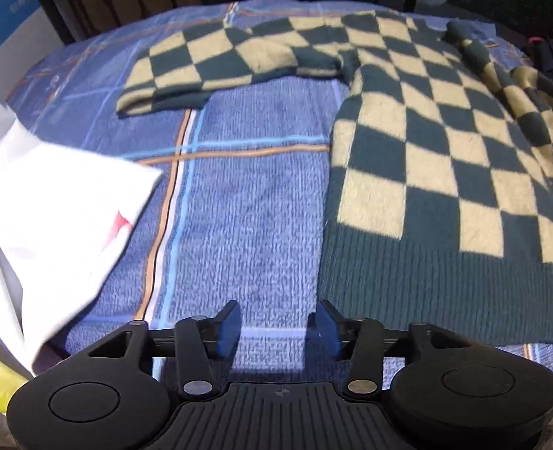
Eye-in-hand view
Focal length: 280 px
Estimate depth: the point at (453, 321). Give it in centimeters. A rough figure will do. 17 centimeters
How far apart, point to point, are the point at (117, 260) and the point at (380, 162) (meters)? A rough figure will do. 0.23 meters
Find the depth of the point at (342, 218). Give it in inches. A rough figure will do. 8 inches
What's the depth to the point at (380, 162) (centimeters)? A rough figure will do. 22 centimeters
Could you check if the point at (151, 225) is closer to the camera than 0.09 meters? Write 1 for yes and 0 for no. 0
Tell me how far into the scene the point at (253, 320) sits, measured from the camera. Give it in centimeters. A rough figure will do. 18 centimeters
